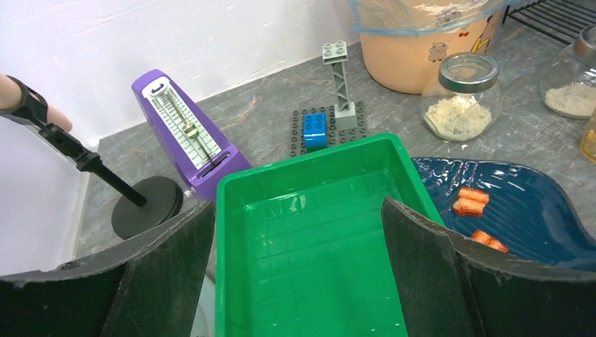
<question>is the silver-lidded jar near (x=462, y=96) on the gripper's right side
Return JSON.</question>
<answer>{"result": true}</answer>
<question>How much space is there between your fingertips and the tray near (x=305, y=284) (inches)? Round it. Return JSON.</question>
<answer>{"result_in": 9}</answer>
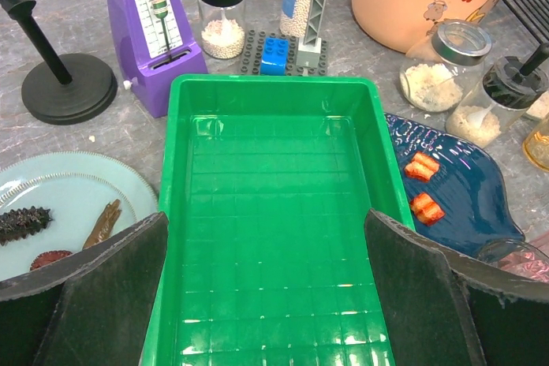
<question>is the pale plate near (x=69, y=182) on the gripper's right side
Return JSON.</question>
<answer>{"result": false}</answer>
<question>How much space is there between your fingertips and the silver-lidded jar near (x=443, y=64) (inches)? Round it. Return JSON.</question>
<answer>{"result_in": 15}</answer>
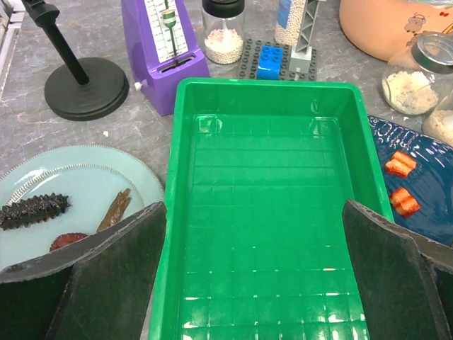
<question>is the green tray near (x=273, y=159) on the gripper's right side
Return JSON.</question>
<answer>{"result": true}</answer>
<question>How much space is there between your fingertips and the pale plate near (x=84, y=173) (inches)? Round it. Return JSON.</question>
<answer>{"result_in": 13}</answer>
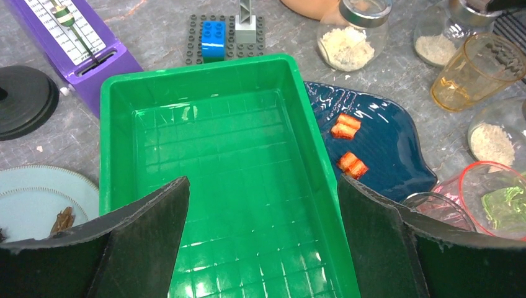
<question>is the green tray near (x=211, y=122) on the gripper's right side
Return JSON.</question>
<answer>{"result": false}</answer>
<question>How much space is there between your fingertips and the black lid (inches)? Round it. Return JSON.</question>
<answer>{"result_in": 16}</answer>
